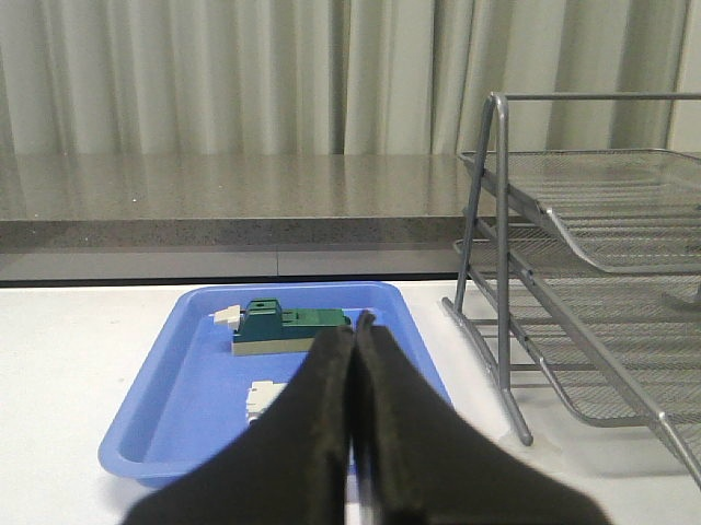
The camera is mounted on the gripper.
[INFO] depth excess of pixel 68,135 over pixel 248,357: 0.702 metres
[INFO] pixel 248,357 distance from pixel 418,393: 0.488 metres
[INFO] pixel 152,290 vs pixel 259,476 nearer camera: Pixel 259,476
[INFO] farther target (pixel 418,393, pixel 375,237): Pixel 375,237
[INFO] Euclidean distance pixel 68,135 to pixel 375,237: 0.887 metres
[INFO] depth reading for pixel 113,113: 1.240 metres
